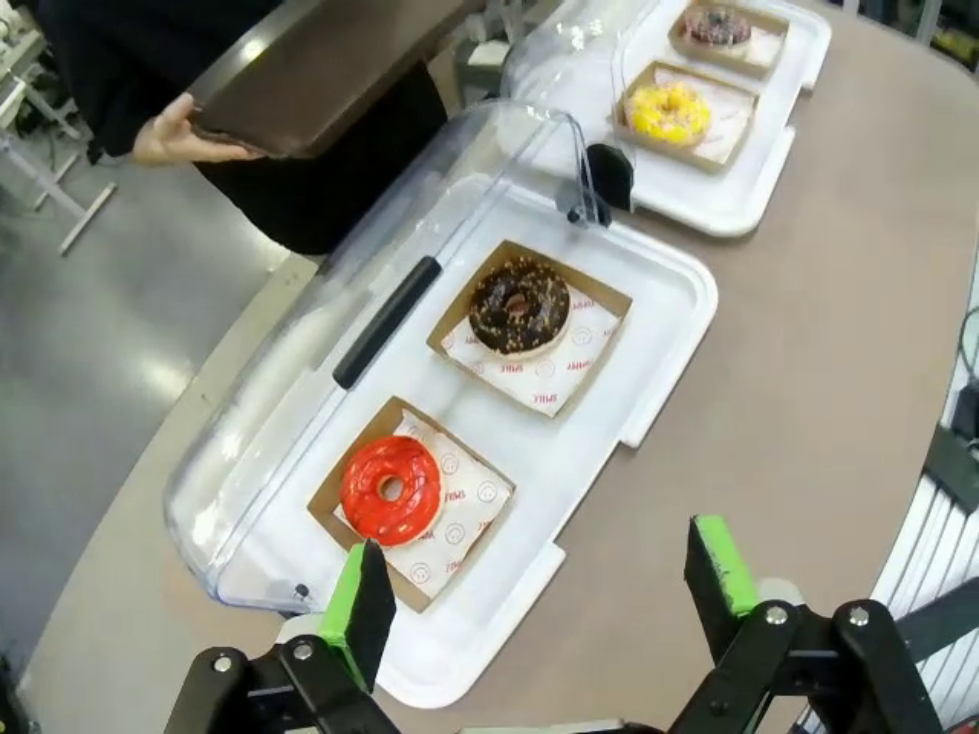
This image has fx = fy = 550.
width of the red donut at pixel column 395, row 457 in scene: 8.1 cm
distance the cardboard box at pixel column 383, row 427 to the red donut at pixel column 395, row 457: 3.5 cm
